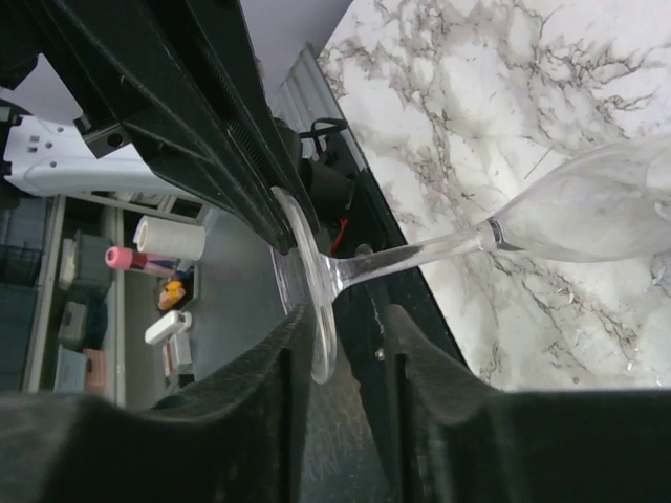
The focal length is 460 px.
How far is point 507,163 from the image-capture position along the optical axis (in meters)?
0.355

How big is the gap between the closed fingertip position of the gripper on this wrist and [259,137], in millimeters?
64

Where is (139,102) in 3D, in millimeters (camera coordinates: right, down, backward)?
(-71, -55, -171)

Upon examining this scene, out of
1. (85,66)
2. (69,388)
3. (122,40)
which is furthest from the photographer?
(69,388)

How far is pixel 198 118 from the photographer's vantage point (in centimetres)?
14.5

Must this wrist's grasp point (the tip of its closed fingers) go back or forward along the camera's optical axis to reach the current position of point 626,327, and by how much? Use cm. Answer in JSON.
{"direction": "forward", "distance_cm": 11.5}

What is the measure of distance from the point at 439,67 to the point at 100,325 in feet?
7.028

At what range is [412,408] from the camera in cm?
6.8

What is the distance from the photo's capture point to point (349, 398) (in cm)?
46.0

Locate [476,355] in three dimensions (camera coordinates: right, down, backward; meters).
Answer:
(0.111, 0.082, -0.349)

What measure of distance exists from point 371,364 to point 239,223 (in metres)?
0.402

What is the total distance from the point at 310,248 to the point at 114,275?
2440 millimetres

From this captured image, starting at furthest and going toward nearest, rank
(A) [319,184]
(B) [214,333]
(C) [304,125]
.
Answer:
1. (B) [214,333]
2. (C) [304,125]
3. (A) [319,184]

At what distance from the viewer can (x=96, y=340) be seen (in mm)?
2094

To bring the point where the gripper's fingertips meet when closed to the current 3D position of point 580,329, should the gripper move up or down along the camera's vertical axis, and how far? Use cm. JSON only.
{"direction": "down", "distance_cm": 3.1}

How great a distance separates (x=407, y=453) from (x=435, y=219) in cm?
35.3

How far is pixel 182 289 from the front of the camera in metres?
0.860

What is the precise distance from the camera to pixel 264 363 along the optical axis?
3.71 inches

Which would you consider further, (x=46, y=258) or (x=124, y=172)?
(x=46, y=258)

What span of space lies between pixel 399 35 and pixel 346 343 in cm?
34.2

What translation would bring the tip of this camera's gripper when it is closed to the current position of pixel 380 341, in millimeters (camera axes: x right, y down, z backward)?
(38, 66, -287)

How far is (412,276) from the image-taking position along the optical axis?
42.1cm

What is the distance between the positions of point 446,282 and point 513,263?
2.63 inches

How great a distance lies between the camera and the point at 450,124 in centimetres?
41.5

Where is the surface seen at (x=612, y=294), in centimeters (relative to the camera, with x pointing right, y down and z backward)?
(17.5, 2.7, -27.4)

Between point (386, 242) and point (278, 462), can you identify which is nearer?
point (278, 462)
